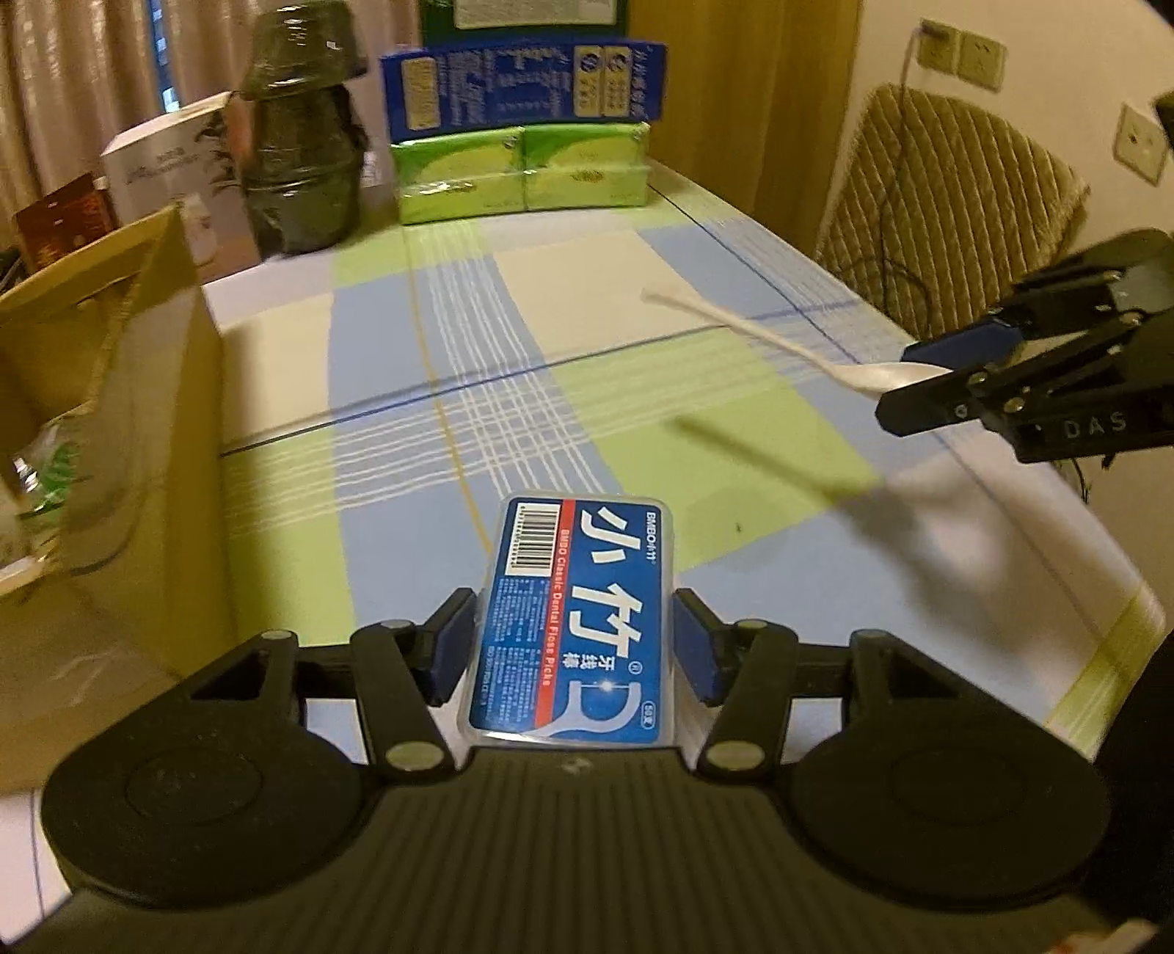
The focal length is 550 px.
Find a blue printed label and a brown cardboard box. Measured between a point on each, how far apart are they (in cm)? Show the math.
Blue printed label: pixel (569, 664), depth ≈ 12.9 cm
Brown cardboard box: pixel (124, 601), depth ≈ 12.1 cm
Gap across the image ≈ 13.6 cm
Depth gap = 12.9 - 12.1 = 0.8 cm
Total distance = sqrt(gap across the image^2 + depth gap^2) = sqrt(13.6^2 + 0.8^2) = 13.6 cm
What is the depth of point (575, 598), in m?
0.142
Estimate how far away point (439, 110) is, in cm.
43.2
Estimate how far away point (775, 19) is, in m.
0.617
